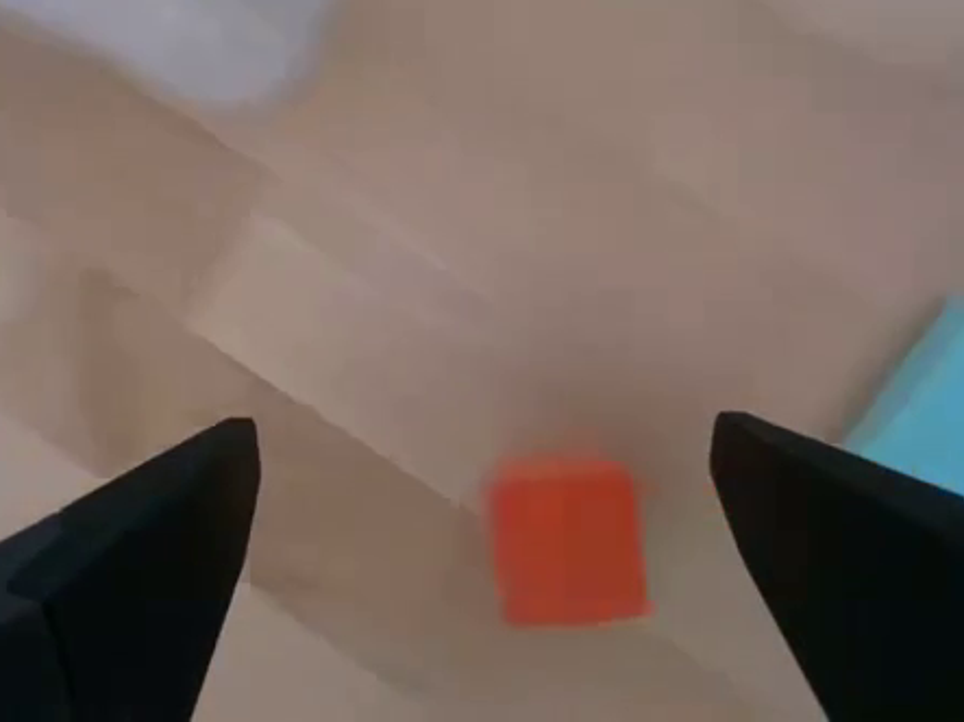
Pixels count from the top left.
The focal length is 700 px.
How far should the jaws open to grab the red block in mm?

33 mm.

distance camera the red block
(in mm)

163 mm.

